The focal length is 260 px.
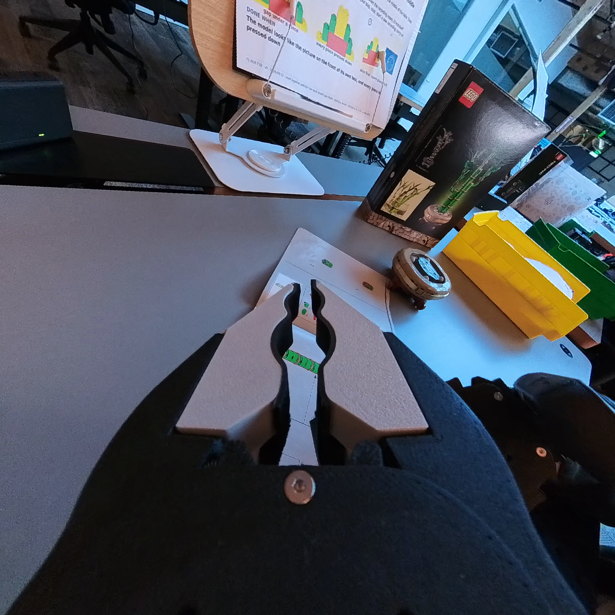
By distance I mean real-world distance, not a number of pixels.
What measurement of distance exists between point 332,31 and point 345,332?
41.7 centimetres

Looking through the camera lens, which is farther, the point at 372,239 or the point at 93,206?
the point at 372,239

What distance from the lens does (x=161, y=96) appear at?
6.362 feet

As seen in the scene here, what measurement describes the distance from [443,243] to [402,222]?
0.662 ft

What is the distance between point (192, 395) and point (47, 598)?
0.04 m

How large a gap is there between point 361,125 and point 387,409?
0.46 m

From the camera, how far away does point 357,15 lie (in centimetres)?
32.8

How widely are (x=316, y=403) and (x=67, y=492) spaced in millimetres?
178

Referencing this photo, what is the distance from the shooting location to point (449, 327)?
0.44 m

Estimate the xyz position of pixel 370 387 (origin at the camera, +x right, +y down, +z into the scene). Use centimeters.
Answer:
(1.8, 2.3, 7.5)

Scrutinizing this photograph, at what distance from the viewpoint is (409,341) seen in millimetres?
370

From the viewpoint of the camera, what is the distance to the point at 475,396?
0.20 meters

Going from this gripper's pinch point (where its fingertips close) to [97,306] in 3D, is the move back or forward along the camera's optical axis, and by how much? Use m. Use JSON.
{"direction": "forward", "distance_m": 0.064}

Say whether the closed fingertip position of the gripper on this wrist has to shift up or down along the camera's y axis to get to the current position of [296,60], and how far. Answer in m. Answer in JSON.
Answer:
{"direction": "up", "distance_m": 0.282}

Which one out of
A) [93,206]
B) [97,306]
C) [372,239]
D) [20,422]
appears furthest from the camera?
[372,239]

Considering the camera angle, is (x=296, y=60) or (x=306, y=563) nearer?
(x=306, y=563)

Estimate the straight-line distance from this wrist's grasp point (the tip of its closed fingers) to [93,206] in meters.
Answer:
0.27

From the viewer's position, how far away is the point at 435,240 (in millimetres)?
583

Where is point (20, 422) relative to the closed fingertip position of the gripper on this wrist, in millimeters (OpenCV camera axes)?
(-175, 85, 6)

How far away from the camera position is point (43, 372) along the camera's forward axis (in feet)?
0.58

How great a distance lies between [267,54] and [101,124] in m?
0.25

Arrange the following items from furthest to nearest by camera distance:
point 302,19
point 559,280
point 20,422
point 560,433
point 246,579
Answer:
point 559,280 → point 302,19 → point 20,422 → point 560,433 → point 246,579

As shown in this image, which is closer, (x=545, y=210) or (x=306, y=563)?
(x=306, y=563)

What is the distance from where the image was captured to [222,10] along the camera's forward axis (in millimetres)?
252

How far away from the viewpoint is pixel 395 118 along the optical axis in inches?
105.08

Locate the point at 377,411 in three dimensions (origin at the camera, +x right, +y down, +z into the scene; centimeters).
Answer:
(1.8, 2.7, 6.8)

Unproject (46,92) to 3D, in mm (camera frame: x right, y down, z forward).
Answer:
(-271, -223, 268)
